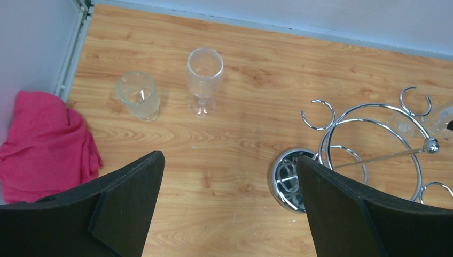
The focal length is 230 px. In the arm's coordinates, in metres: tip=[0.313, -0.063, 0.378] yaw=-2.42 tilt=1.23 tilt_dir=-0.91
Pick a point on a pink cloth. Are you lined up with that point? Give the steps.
Pink cloth: pixel (51, 160)
Going straight down, the gripper lands at: (205, 197)
Error right in the picture ≈ -0.288 m
Error up in the picture ≈ 0.052 m
Picture right, in the arm's axes = (cos(yaw), sin(yaw)) = (cos(-2.42), sin(-2.42)) = (-0.751, -0.661)
Picture up, in the arm's axes = (-sin(yaw), cos(yaw)) = (0.661, -0.751)
Move = error right × picture right + error up × picture up = -0.288 × (-0.751, -0.661) + 0.052 × (0.661, -0.751) = (0.251, 0.151) m
New position = tip + move = (0.313, -0.063) + (0.251, 0.151) = (0.564, 0.088) m
Length of the move = √(0.251² + 0.151²) = 0.293 m
Lined up (within 0.02 m)? 0.293 ≥ 0.02, so no
